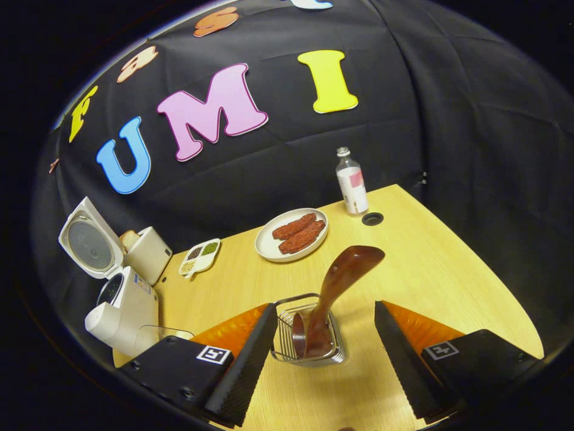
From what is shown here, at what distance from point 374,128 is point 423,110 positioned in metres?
0.222

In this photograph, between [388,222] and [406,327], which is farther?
[388,222]

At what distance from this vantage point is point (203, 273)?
1.728ft

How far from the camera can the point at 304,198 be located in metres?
0.704

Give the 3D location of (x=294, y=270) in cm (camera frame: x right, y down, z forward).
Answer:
(1.3, 12.8, 39.5)

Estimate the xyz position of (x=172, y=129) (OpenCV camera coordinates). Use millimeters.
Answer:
(-434, -346, 555)

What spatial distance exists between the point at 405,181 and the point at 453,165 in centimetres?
21.3

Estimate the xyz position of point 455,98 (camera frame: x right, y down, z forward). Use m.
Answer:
(0.498, -0.437, 0.329)

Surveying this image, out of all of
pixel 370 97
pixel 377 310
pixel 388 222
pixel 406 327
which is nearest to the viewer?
pixel 406 327

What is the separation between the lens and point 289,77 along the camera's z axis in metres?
0.478

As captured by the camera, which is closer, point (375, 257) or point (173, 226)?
point (375, 257)

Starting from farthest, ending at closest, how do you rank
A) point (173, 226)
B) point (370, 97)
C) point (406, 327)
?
point (173, 226) → point (370, 97) → point (406, 327)

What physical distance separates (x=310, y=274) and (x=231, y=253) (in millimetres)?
284

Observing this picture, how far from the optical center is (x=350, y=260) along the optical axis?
0.401ft

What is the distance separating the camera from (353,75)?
460 mm

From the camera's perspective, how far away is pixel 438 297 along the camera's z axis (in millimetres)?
195

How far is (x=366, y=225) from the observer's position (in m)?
0.420

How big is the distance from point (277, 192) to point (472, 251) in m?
0.609

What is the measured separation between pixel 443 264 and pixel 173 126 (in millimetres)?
873

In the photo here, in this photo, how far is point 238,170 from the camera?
2.128 feet

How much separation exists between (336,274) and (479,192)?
0.656m

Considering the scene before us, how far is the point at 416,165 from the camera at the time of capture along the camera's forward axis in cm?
62.2

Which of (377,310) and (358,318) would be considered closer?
(377,310)
